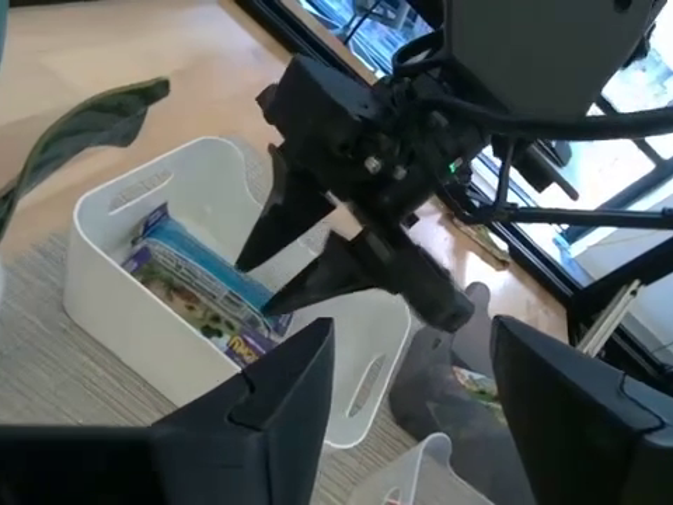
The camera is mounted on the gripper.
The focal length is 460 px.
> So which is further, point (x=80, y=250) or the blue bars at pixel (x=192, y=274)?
blue bars at pixel (x=192, y=274)
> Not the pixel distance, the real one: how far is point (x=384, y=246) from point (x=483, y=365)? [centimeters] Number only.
29.8
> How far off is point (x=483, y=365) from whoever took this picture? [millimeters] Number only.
462
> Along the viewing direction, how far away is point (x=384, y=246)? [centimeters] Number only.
22.2
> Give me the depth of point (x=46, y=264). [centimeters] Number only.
28.7
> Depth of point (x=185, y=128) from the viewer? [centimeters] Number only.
43.6
